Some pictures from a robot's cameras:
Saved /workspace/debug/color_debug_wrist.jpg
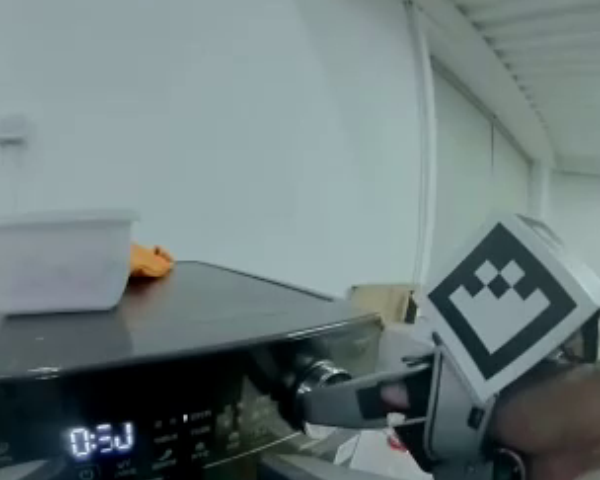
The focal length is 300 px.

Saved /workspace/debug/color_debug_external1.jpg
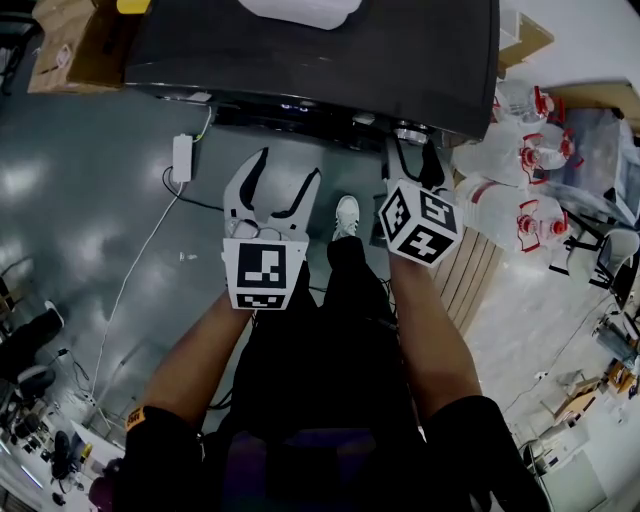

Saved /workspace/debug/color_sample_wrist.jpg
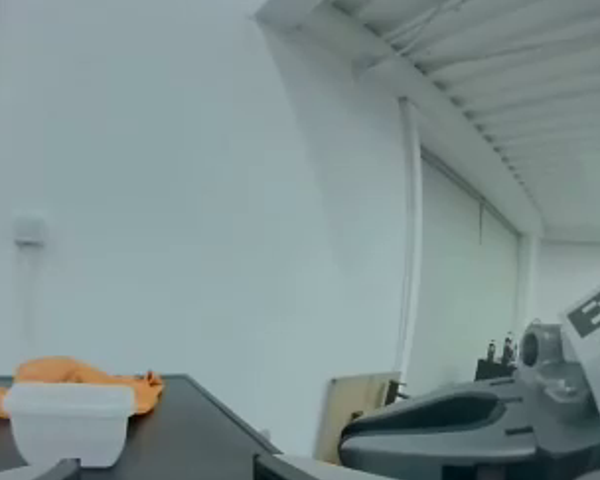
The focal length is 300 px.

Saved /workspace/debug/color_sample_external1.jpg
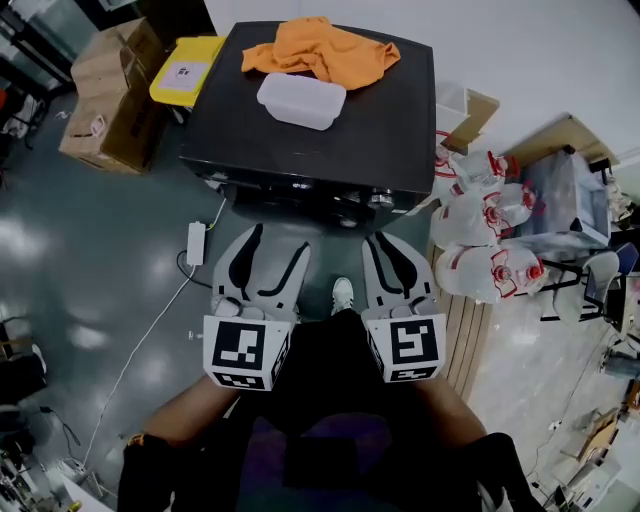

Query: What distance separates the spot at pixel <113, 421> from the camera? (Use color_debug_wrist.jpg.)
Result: about 0.129 meters
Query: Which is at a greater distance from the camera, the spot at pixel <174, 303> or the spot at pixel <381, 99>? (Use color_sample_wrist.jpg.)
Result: the spot at pixel <381, 99>
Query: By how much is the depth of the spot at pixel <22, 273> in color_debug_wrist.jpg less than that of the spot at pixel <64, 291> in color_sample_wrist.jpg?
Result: 0.539 meters
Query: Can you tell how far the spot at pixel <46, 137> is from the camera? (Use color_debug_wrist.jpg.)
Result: about 0.646 meters
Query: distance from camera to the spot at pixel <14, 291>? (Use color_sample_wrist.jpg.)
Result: about 0.611 meters
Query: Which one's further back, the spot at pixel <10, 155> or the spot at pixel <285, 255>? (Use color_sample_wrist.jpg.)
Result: the spot at pixel <285, 255>
